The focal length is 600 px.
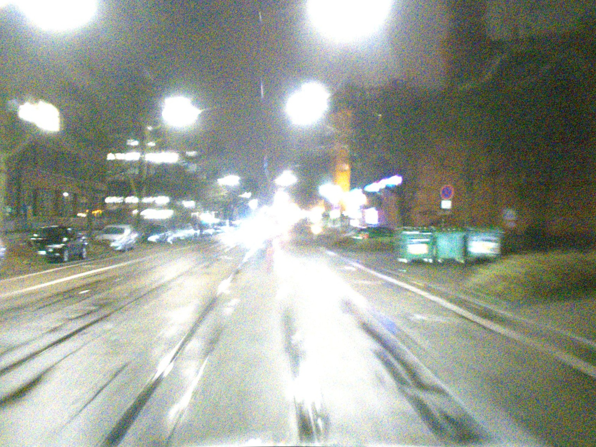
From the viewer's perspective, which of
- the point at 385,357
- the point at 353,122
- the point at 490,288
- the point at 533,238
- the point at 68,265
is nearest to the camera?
the point at 385,357

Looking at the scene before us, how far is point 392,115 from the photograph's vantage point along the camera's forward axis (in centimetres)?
3704

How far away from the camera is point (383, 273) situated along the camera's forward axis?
21571 millimetres

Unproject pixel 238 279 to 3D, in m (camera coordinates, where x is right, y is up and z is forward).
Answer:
(-1.73, -1.55, 17.62)

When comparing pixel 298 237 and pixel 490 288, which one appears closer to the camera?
pixel 490 288

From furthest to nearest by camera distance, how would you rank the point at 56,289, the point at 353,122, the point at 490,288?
the point at 353,122
the point at 56,289
the point at 490,288

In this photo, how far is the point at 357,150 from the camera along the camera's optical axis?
37.5m

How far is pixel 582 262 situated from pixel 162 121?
2964 centimetres

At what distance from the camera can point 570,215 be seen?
44188 mm

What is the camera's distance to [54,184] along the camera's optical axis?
60.4m

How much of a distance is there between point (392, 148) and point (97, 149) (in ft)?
57.9

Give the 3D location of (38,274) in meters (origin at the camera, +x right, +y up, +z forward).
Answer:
(-8.82, -1.64, 20.25)

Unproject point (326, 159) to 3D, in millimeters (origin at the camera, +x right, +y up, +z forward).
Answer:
(2225, 4764, 46826)

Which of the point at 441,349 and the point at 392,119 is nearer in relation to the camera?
the point at 441,349

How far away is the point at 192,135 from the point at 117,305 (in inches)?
1630

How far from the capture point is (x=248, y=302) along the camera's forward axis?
1248cm

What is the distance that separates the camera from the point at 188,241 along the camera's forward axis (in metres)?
60.5

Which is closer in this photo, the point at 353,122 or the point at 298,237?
the point at 353,122

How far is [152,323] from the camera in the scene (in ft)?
31.2

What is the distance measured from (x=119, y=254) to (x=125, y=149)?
8.67 m

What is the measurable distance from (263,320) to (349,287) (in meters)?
6.44

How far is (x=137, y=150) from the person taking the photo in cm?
4155

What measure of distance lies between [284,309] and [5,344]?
15.0ft
